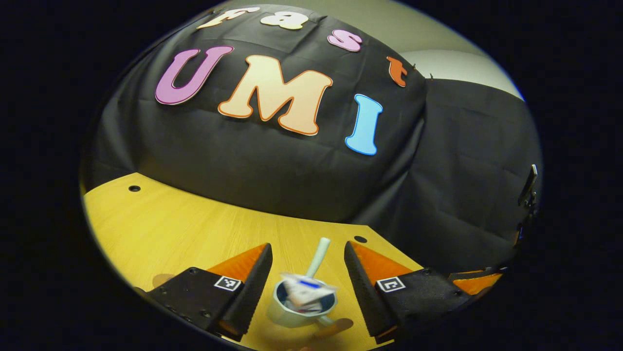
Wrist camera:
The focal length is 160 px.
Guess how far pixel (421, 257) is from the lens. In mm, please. That's 506 mm.
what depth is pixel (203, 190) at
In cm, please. Around 46 cm.
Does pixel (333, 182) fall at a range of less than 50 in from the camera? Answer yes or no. yes
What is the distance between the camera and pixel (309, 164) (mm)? It's roughly 547 mm from the lens.
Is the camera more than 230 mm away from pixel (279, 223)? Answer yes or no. yes
